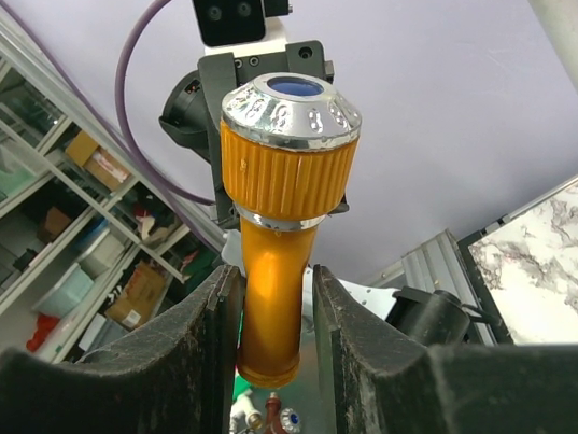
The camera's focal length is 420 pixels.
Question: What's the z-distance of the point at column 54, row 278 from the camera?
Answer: 2.754 metres

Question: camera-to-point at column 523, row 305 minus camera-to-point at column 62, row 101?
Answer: -0.153 metres

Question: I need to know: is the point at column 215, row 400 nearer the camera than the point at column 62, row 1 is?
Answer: yes

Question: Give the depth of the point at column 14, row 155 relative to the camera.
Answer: 2.556 metres

